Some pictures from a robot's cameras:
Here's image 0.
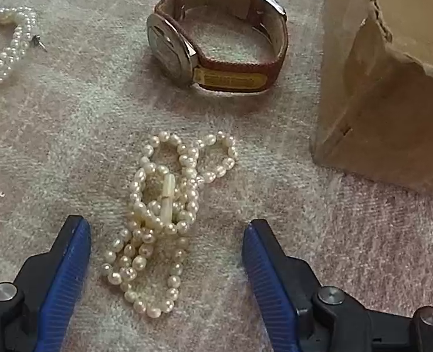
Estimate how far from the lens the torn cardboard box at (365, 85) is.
92 mm
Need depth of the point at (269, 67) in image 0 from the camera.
131 mm
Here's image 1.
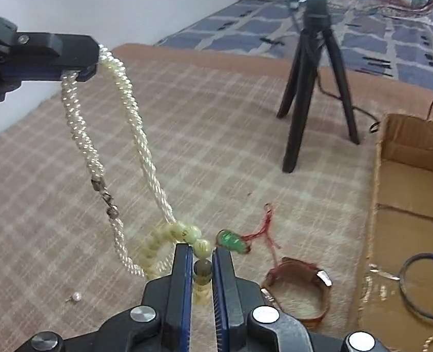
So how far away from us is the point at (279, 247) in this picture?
282 mm
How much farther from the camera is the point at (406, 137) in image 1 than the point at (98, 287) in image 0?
205 mm
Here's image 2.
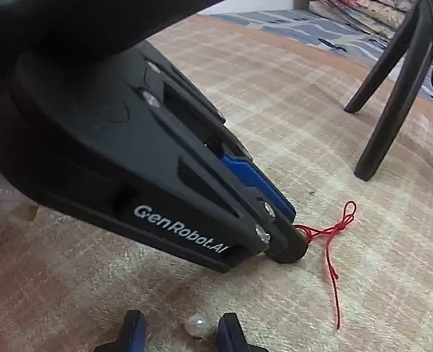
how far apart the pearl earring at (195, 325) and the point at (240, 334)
27 mm
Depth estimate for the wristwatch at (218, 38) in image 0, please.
156 mm
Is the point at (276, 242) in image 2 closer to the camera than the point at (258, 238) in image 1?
Yes
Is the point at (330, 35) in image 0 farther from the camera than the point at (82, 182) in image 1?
No
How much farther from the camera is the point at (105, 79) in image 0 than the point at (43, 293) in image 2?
22 mm
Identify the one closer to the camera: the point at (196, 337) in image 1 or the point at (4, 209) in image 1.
The point at (196, 337) in image 1
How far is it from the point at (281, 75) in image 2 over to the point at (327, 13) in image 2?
812 mm
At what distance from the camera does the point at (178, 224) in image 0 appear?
119 mm
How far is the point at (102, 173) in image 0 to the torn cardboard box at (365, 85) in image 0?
92 mm
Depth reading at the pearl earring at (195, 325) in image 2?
113 mm
